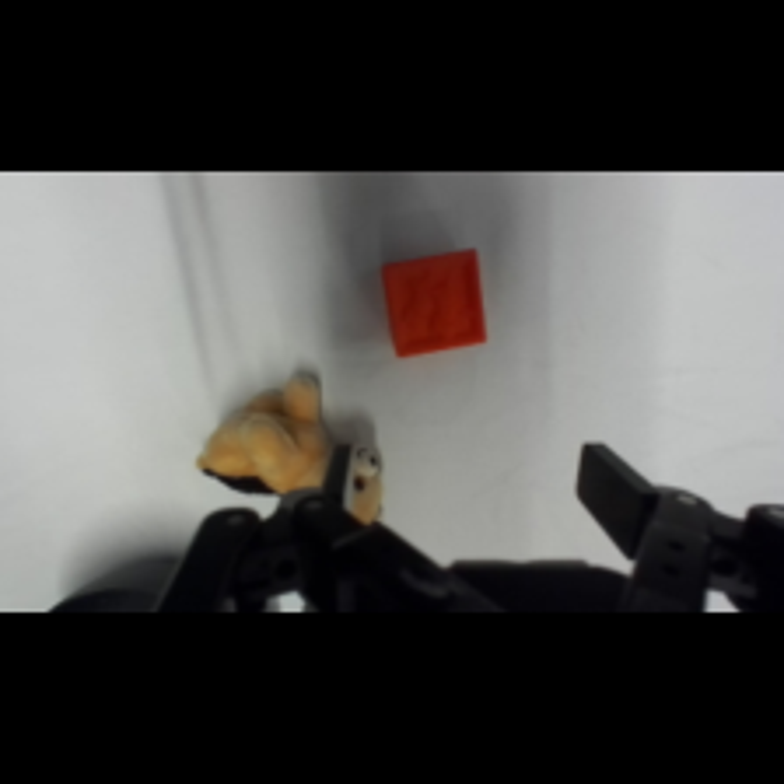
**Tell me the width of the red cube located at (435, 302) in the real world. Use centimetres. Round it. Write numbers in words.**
Six centimetres

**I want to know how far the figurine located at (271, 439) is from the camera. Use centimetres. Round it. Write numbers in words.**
Twenty-five centimetres

